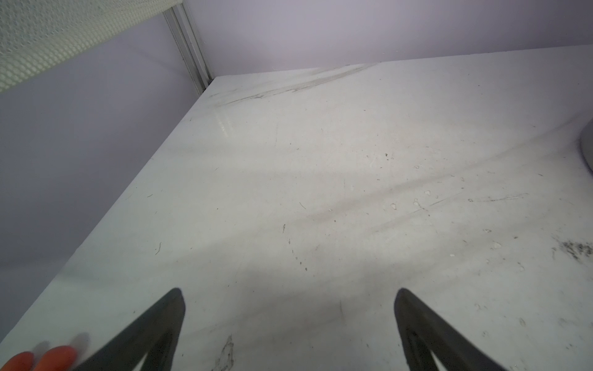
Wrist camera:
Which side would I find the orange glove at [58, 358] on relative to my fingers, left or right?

Left

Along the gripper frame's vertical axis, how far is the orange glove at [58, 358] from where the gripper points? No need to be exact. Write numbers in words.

Seven centimetres down

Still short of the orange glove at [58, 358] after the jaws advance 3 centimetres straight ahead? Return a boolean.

False

